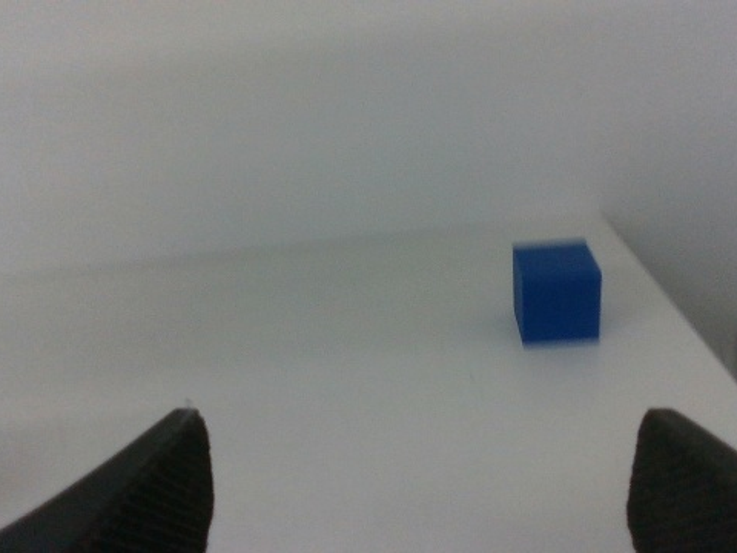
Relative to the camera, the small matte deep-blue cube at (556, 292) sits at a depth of 17.3 in.
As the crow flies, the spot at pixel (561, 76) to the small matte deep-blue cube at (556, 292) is 9.3 in.
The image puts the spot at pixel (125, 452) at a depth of 3.9 in.
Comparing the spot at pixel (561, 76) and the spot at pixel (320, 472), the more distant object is the spot at pixel (561, 76).
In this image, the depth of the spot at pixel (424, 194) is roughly 24.8 in.
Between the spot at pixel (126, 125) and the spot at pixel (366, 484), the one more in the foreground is the spot at pixel (366, 484).
